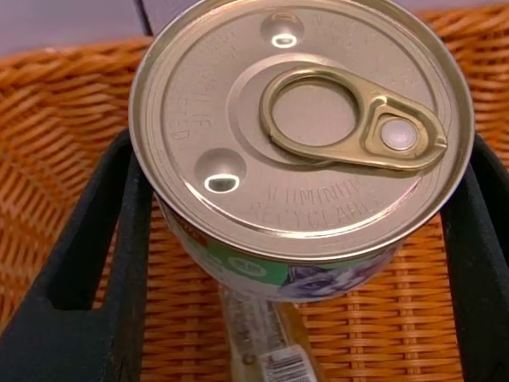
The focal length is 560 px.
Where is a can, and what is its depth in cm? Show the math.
Location: (300, 103)
Edges: (179, 15), (406, 235)
Size in pixels = √((406 - 179)² + (235 - 15)²) = 316 px
Actual size ≈ 6.3 cm
Depth = focal length · actual size / size in pixels = 560 · 6.3 / 316 = 11.2 cm
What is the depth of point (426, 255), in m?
0.261
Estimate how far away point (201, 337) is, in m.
0.255
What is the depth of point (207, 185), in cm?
10.0
